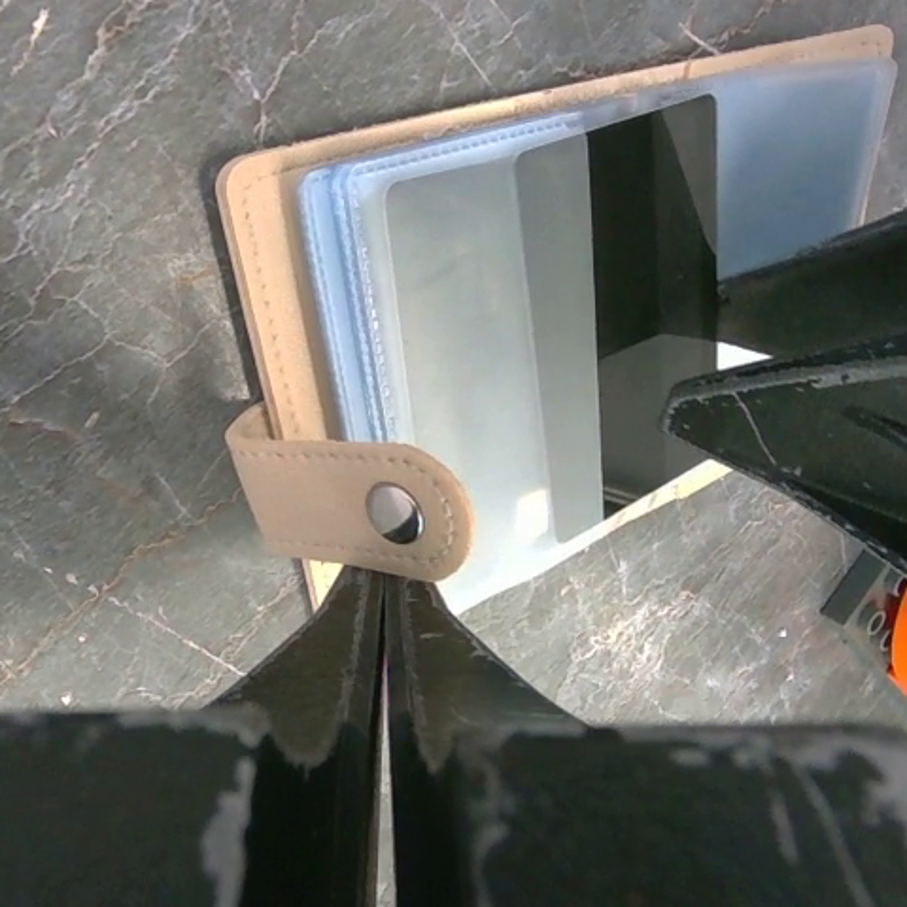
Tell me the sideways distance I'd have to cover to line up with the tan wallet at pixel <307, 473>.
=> 11 mm to the left
